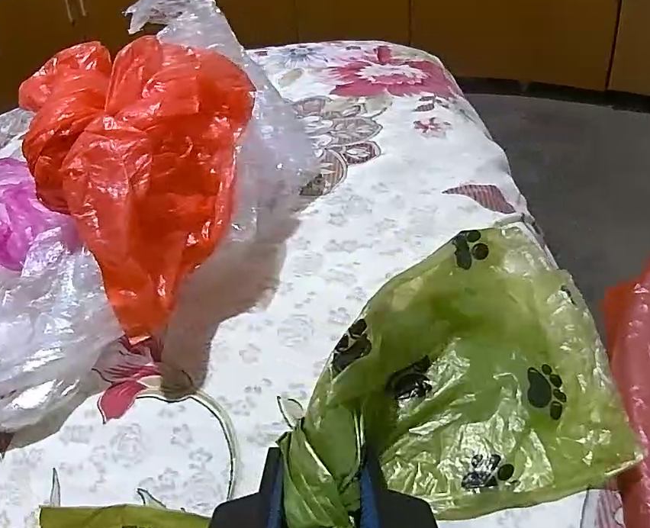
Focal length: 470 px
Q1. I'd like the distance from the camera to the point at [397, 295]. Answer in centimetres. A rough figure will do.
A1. 12 centimetres.

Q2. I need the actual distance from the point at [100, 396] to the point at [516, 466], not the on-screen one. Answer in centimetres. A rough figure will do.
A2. 14 centimetres.

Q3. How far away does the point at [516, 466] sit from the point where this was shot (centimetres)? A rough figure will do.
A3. 11 centimetres.

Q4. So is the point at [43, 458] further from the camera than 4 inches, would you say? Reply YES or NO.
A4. YES.

